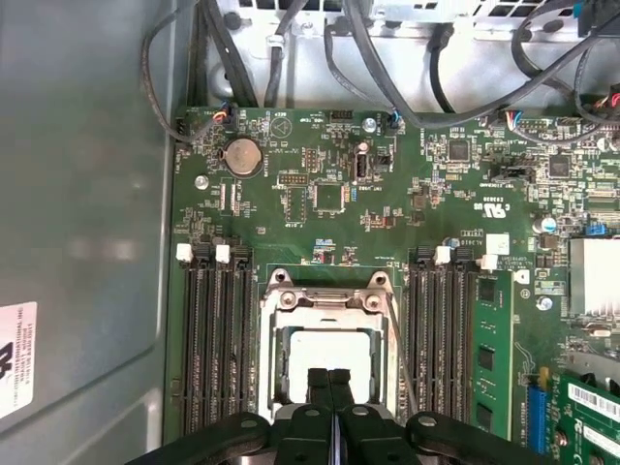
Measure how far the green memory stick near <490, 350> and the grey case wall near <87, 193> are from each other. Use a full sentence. The direct distance between the green memory stick near <490, 350> and the grey case wall near <87, 193> works out to 7.7 in.
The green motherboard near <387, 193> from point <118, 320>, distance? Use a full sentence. distance from the green motherboard near <387, 193> to point <118, 320> is roughly 5.9 in
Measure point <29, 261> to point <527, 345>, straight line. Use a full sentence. The direct distance between point <29, 261> and point <527, 345> works out to 9.2 in.
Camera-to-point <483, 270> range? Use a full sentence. The distance from the camera to point <483, 270> comes out to 7.9 in.
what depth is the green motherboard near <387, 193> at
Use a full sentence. The picture puts the green motherboard near <387, 193> at a depth of 8.6 in.
